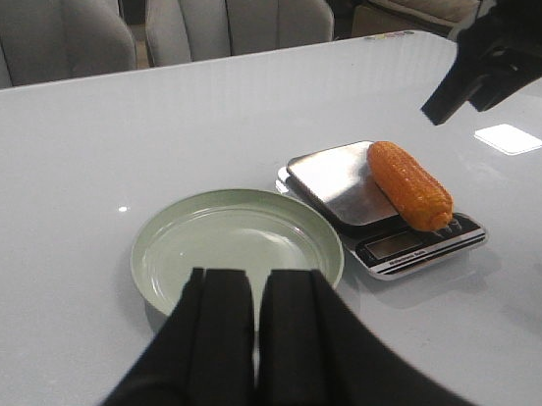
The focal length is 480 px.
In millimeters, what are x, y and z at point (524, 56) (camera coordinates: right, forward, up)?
(186, 359, 108)

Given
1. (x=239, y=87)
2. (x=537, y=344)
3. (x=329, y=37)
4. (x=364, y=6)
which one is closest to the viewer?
(x=537, y=344)

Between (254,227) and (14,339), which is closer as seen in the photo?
(14,339)

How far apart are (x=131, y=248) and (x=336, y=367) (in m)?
0.392

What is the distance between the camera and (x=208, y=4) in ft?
3.873

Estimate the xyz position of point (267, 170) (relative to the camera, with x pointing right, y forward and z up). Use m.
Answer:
(-0.004, 0.620, 0.043)

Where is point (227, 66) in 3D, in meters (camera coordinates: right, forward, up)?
(-0.084, 0.920, 0.264)

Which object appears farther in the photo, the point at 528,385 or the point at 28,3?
the point at 28,3

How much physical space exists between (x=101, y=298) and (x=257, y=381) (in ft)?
1.254

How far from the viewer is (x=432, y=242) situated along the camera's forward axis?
1.572 ft

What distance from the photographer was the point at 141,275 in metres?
0.431

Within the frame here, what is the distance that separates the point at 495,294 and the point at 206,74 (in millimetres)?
627

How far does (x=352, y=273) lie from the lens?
47.3cm

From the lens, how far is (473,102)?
0.405m

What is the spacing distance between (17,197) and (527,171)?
63.6 cm

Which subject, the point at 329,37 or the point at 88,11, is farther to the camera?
the point at 329,37

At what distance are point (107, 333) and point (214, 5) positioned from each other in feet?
3.260

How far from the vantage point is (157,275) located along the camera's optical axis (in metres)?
0.442

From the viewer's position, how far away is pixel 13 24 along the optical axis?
998mm

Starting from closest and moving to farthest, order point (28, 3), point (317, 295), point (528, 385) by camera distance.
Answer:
1. point (317, 295)
2. point (528, 385)
3. point (28, 3)

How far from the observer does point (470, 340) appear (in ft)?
1.366

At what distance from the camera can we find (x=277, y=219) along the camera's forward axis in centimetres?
51.8

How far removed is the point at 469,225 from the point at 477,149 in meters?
0.223
